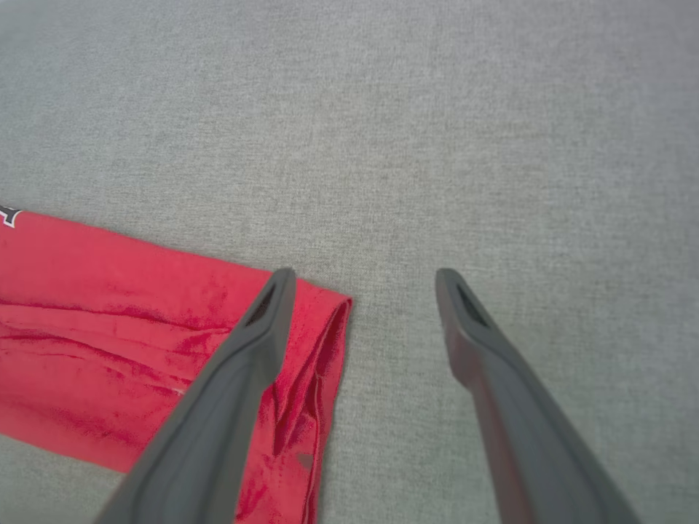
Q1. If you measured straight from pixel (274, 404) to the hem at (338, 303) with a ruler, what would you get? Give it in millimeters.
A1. approximately 55 mm

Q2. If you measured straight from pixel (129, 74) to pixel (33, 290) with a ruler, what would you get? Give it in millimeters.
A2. approximately 168 mm

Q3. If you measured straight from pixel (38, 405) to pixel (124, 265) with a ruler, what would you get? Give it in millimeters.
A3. approximately 96 mm

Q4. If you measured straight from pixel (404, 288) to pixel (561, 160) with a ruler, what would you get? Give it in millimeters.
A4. approximately 99 mm

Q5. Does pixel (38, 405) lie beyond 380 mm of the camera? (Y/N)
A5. N

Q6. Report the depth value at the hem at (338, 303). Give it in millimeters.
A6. approximately 169 mm

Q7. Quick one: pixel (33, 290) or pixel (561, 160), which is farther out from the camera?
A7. pixel (33, 290)

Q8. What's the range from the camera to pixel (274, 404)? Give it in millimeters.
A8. approximately 164 mm

